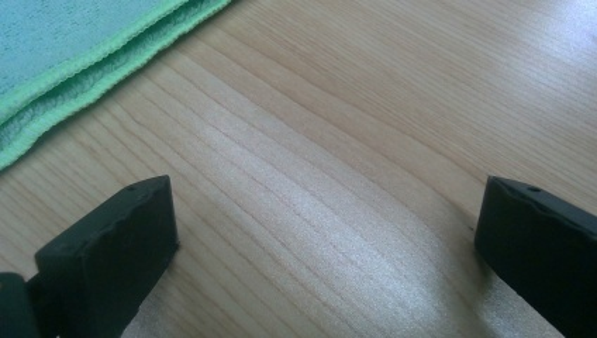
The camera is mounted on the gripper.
Q1. Depth estimate for the spot at pixel (455, 168), please. Roughly is fine.
A1. 11 cm

Q2. What's the range from the camera to the spot at pixel (224, 79)? Roughly is fine.
A2. 13 cm

Q3. Distance of the spot at pixel (42, 28) from the lens? Roughly is fine.
A3. 13 cm

Q4. camera to the spot at pixel (427, 179) distance pls
Roughly is fine.
A4. 11 cm

